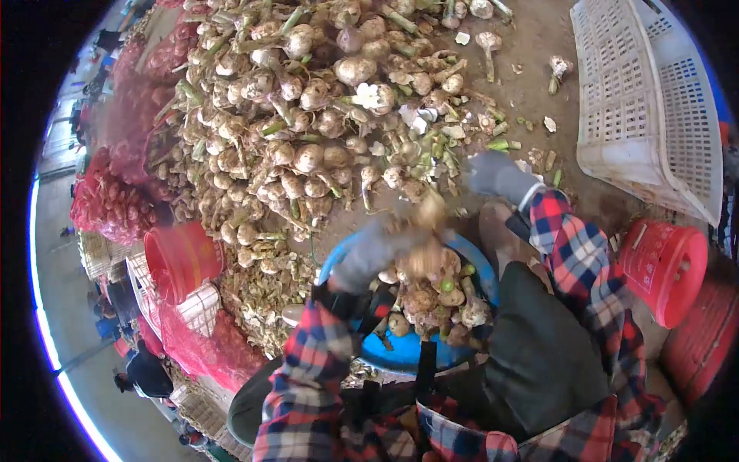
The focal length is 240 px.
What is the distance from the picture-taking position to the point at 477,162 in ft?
1.125

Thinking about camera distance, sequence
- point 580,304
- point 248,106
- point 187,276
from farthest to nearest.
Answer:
point 187,276 > point 248,106 > point 580,304

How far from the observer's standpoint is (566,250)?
0.235m

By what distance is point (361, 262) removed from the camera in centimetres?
26.3

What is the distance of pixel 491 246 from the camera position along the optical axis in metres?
0.444

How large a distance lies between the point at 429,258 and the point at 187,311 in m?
0.879

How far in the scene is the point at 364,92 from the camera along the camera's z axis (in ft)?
1.156

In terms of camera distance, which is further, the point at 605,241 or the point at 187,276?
the point at 187,276

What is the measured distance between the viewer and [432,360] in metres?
0.400

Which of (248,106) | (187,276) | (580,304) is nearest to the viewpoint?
(580,304)

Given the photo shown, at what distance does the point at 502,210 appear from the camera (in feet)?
1.478

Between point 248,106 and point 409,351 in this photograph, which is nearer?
point 248,106

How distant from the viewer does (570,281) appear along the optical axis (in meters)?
0.221

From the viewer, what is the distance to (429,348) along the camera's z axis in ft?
1.350

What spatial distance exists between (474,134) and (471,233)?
21.6cm

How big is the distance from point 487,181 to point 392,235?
186 millimetres

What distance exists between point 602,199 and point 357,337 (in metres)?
0.641

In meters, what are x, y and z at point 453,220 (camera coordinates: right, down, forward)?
(0.136, -0.025, 0.503)

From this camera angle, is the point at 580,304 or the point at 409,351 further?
the point at 409,351

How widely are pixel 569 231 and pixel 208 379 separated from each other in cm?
221.6

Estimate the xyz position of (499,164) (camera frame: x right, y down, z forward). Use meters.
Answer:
(0.162, -0.102, 0.316)

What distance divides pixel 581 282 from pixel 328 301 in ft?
1.002

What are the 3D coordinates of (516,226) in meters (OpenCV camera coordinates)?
(0.194, -0.010, 0.330)
